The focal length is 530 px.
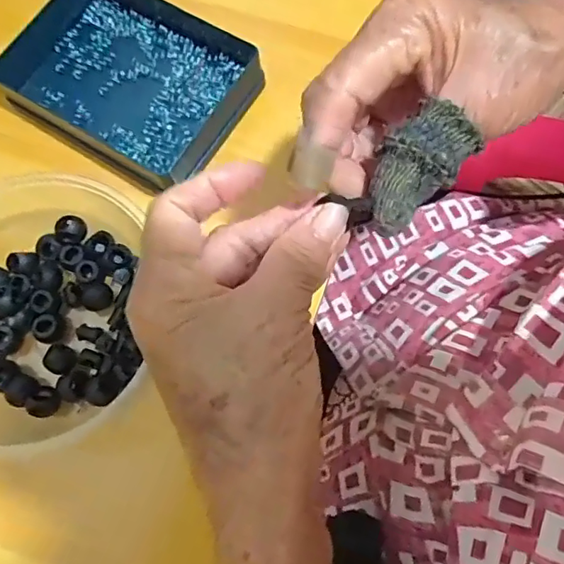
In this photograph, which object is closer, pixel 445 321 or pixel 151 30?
pixel 445 321

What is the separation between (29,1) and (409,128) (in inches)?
13.57

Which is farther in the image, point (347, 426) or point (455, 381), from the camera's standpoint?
point (347, 426)

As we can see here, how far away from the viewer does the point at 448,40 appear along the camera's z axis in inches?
7.72

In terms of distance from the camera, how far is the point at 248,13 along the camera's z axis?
378mm

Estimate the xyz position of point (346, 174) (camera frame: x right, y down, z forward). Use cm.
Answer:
(2.8, -4.6, 22.6)

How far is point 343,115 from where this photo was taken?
20.0cm

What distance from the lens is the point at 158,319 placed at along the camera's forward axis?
18.9 cm

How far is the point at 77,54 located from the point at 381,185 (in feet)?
0.881

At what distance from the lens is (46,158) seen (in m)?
0.360

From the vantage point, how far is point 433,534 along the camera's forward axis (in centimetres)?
24.1

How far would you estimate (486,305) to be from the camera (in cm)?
28.2

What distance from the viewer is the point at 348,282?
394mm

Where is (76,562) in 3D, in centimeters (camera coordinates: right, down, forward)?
(-10.8, 14.7, 28.9)

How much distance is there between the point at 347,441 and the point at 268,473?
0.135 meters

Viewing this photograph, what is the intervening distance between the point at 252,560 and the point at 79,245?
0.221 meters

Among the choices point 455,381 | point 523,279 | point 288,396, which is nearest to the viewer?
point 288,396

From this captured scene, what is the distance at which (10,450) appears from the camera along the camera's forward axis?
254 millimetres

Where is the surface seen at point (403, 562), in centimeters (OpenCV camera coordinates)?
(5.7, 13.1, 25.3)

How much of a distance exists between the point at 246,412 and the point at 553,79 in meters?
0.175

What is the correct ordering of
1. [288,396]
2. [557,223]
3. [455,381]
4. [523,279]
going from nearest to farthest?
[288,396], [455,381], [523,279], [557,223]

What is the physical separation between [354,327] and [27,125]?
0.864 ft

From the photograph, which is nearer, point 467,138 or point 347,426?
point 467,138
